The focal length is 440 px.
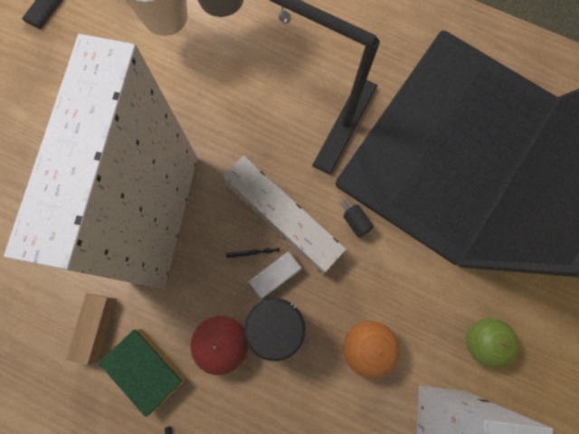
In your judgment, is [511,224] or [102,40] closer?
[102,40]

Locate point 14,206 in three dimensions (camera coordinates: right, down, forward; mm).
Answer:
(-393, -15, 623)

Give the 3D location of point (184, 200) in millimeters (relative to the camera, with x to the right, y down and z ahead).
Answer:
(-148, -24, 614)

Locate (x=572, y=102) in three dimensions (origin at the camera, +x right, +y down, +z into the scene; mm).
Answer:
(399, -162, 617)

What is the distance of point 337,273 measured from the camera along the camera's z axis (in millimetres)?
610

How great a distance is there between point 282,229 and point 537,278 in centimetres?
36.6

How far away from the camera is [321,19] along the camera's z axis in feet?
1.484

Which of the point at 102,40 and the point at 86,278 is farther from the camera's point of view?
the point at 86,278

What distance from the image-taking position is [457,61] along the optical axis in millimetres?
671

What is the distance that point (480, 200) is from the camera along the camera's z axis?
0.624 metres

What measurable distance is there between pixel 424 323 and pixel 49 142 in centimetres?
49.6

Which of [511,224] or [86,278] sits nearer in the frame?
[511,224]

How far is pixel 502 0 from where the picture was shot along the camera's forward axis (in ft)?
5.012

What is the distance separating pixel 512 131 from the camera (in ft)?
2.121

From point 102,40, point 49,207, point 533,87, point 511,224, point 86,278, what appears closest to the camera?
point 49,207

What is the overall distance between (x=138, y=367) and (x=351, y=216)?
335mm

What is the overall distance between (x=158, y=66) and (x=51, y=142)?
36.7cm

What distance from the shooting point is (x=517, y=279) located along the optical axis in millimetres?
613

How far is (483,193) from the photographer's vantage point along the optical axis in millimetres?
625

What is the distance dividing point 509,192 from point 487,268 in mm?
128

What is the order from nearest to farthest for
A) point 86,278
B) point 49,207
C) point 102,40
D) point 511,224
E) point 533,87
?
point 49,207 < point 102,40 < point 511,224 < point 86,278 < point 533,87

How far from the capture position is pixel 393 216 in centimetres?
61.7

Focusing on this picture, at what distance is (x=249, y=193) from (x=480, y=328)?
346 millimetres
